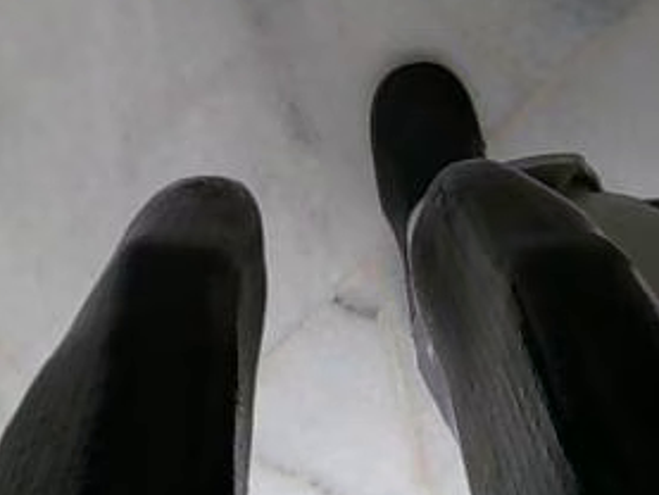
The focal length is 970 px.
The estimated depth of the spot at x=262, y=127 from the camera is six hundred fifty-five millimetres.
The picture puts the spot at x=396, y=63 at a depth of six hundred forty-five millimetres.
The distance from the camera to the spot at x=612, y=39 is six hundred thirty-eight millimetres.
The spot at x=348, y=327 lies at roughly six hundred seventy-three millimetres from the camera.
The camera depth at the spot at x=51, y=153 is six hundred sixty-five millimetres.
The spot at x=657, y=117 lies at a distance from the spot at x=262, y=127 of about two hundred sixty-two millimetres.
